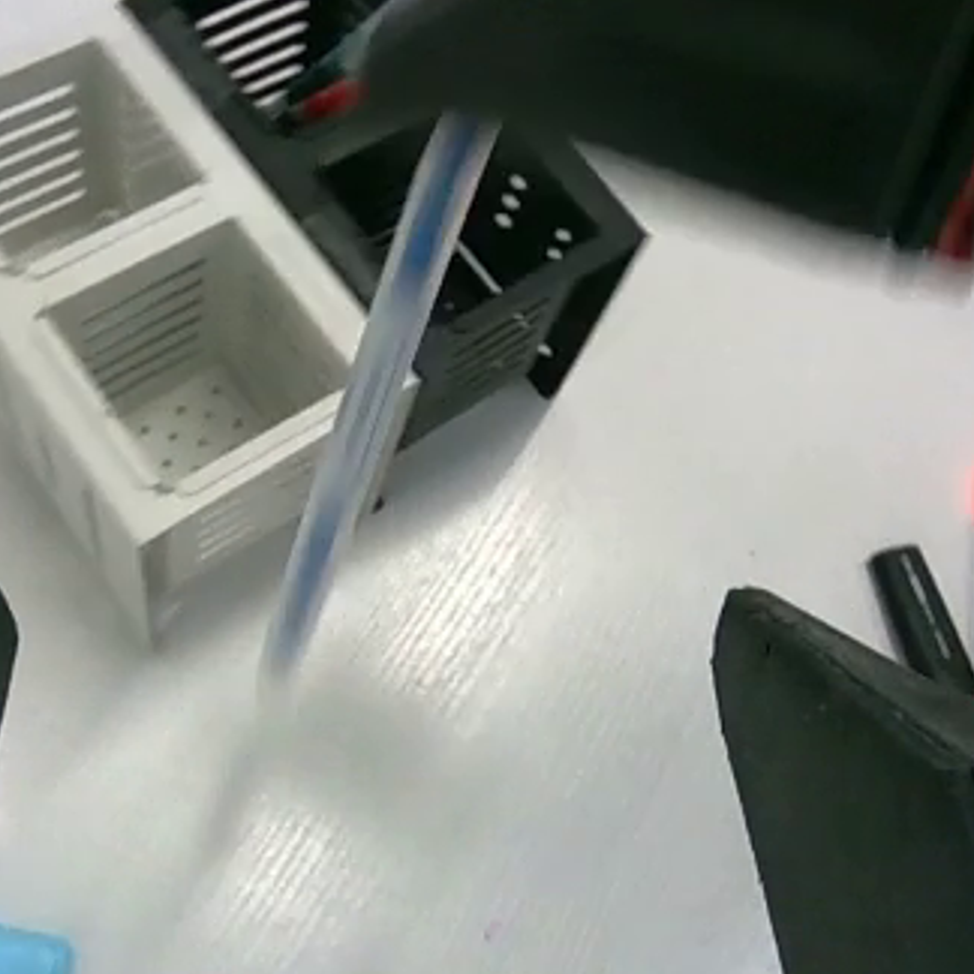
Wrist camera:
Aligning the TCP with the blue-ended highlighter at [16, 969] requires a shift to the left.
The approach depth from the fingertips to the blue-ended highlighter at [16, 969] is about 43 mm.
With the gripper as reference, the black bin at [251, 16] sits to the left.
